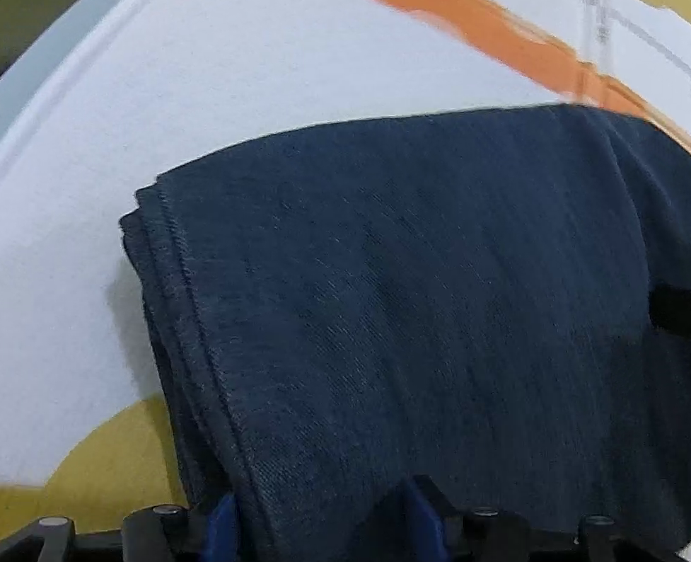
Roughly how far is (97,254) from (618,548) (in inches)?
8.36

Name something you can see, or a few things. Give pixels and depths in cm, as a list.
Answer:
- patterned play mat [59, 255]: 20.5 cm

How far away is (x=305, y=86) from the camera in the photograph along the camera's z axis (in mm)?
267

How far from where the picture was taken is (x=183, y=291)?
0.492ft

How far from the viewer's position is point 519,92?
0.309 metres

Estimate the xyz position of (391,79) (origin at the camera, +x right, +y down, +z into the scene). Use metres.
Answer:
(0.026, -0.114, 0.284)

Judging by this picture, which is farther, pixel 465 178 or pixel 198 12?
pixel 198 12

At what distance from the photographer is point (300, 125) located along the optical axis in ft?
0.843

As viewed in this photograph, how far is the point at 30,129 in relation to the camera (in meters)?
0.222

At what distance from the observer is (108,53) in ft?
0.815

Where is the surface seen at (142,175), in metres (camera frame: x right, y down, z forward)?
(-0.091, -0.050, 0.227)

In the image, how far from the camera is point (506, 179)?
0.197m

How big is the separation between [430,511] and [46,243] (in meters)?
0.190

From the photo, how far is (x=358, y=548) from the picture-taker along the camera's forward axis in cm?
13.7

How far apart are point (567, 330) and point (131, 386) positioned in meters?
0.169

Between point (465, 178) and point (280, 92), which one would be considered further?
point (280, 92)

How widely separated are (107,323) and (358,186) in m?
0.115
